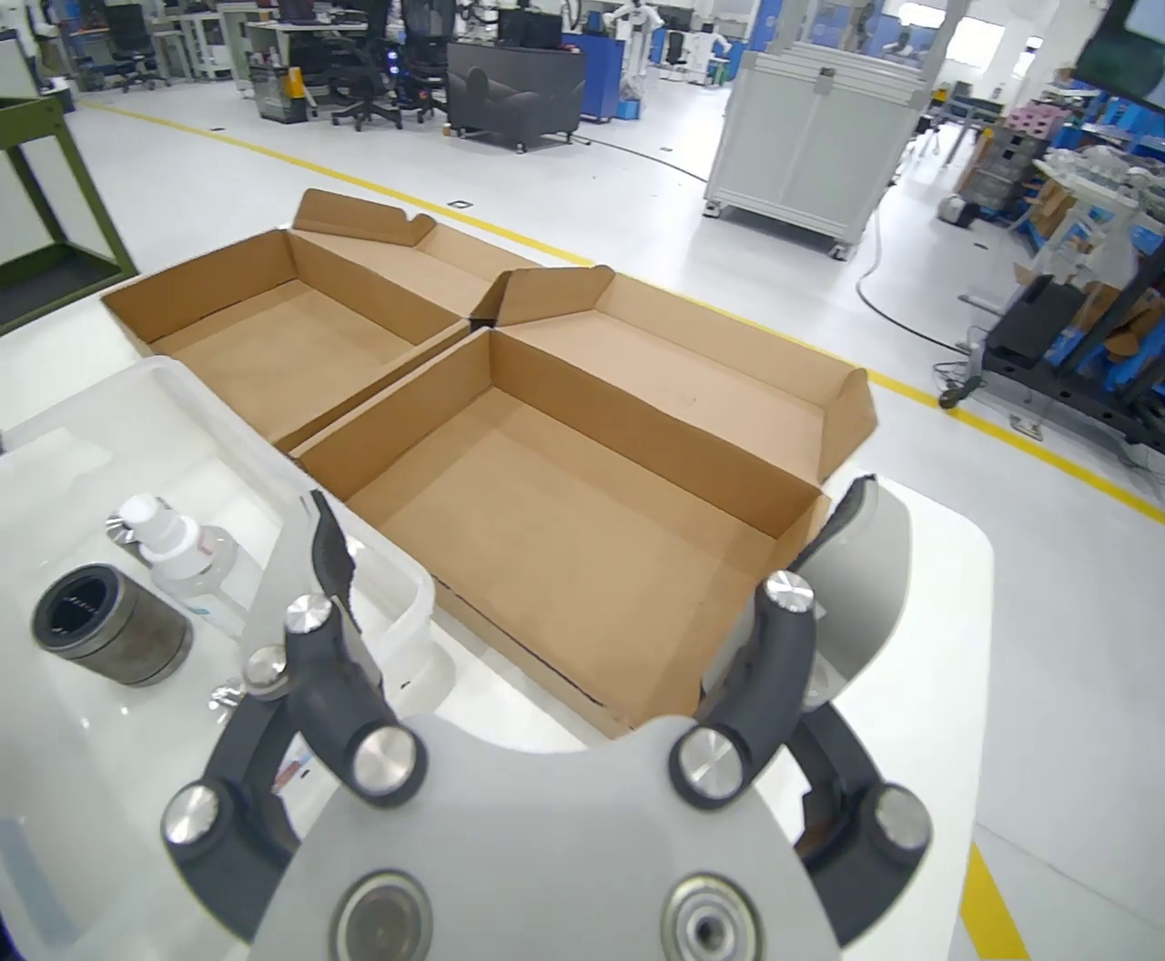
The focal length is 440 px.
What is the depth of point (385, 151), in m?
2.951
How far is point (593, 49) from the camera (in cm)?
346.0
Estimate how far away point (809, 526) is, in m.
0.296
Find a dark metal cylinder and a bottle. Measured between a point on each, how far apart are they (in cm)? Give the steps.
Dark metal cylinder: pixel (95, 619), depth ≈ 21.6 cm
Bottle: pixel (200, 565), depth ≈ 20.8 cm
Difference in the image plane ≈ 7.9 cm
Depth difference = 21.6 - 20.8 = 0.8 cm
Distance = √(difference in the image plane² + depth difference²) = √(7.9² + 0.8²) = 7.9 cm
